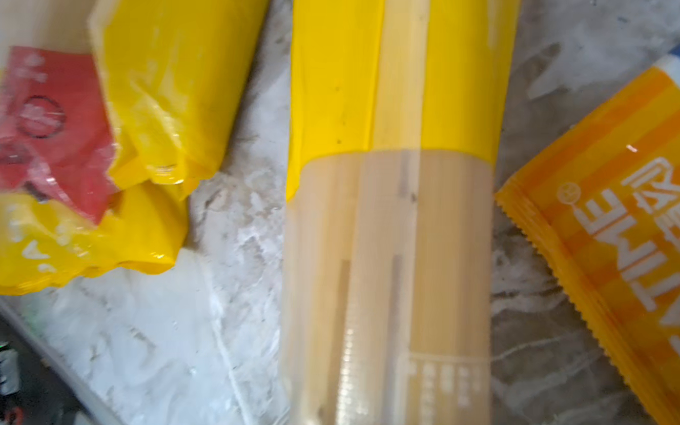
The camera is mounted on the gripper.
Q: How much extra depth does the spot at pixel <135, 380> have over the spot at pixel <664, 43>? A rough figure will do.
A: 15 centimeters
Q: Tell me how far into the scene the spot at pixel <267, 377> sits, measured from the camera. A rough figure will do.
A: 19 centimeters
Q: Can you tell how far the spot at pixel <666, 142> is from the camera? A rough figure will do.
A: 9 centimeters
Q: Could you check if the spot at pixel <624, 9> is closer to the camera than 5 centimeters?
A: No
